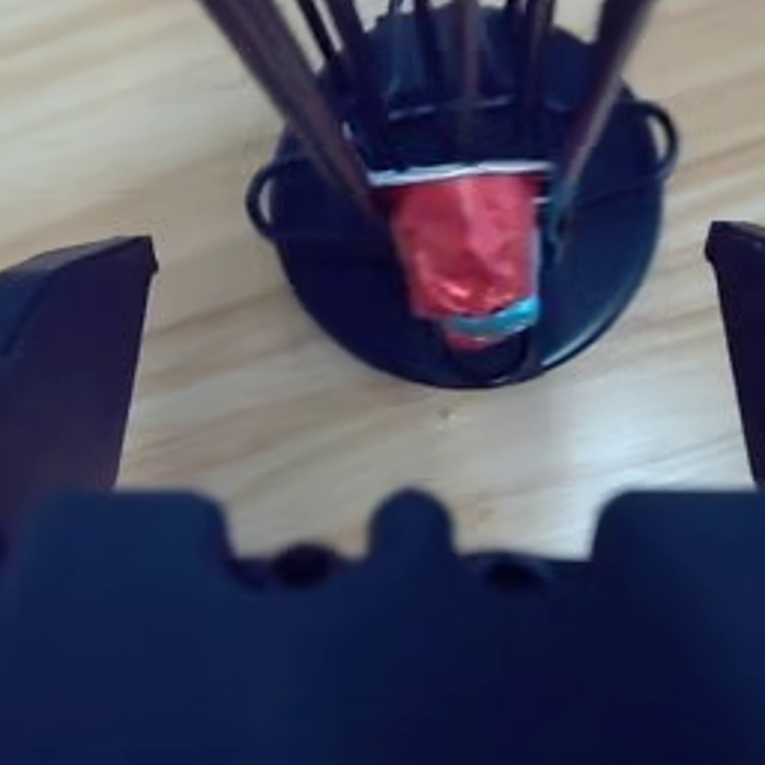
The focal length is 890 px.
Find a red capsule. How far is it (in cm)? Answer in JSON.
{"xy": [464, 252], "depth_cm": 15.4}
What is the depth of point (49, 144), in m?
0.270
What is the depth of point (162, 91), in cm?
26.9
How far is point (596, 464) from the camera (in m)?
0.243
